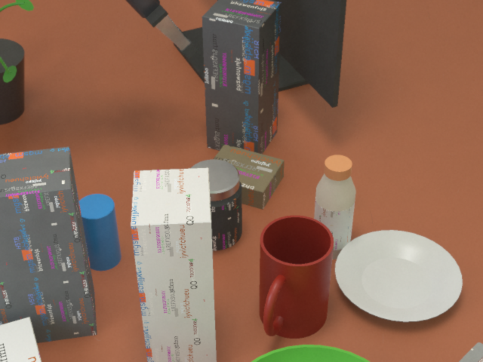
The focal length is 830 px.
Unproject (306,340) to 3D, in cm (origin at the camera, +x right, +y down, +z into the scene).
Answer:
(6.9, 17.0, 88.2)

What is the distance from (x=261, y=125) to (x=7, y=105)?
36.5 centimetres

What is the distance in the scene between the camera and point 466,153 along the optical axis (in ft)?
3.711

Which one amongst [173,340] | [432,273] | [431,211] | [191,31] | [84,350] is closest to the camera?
[173,340]

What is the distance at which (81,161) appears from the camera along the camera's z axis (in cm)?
112.2

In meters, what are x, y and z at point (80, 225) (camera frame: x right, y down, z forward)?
(-0.161, 0.044, 0.828)

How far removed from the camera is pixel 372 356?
0.866 metres

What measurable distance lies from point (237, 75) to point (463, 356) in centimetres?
43.6

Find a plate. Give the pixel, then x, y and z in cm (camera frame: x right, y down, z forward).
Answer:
(398, 275), at (18.1, 10.9, 94.9)

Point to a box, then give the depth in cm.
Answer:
(241, 73), 104.1 cm

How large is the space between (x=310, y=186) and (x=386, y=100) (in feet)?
0.770

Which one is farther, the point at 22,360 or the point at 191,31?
the point at 191,31

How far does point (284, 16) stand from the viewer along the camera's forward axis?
112.7 centimetres

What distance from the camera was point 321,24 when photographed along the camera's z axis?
1034 millimetres

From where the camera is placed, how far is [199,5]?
1461 millimetres

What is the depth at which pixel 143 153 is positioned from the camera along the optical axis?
113.4 centimetres

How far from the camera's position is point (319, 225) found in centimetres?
86.2

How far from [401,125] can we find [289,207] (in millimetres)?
244

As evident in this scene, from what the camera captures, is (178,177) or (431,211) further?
(431,211)
